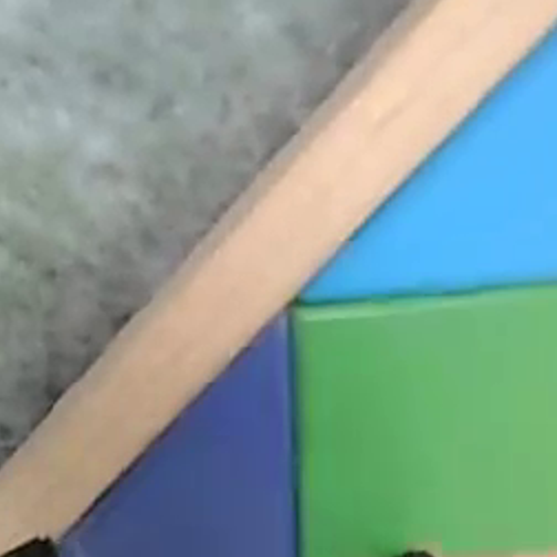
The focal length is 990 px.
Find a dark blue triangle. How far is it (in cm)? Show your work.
Position in the image: (217, 496)
Endpoints: (67, 539), (295, 531)
Apparent size = sqrt((295 - 67)^2 + (539 - 531)^2) = 228 px
Real size: about 3.1 cm
Distance = focal length * real size / apparent size = 990 * 3.1 / 228 = 13.5 cm
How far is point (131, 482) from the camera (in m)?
0.131
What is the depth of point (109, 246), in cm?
12.1
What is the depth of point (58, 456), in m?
0.128
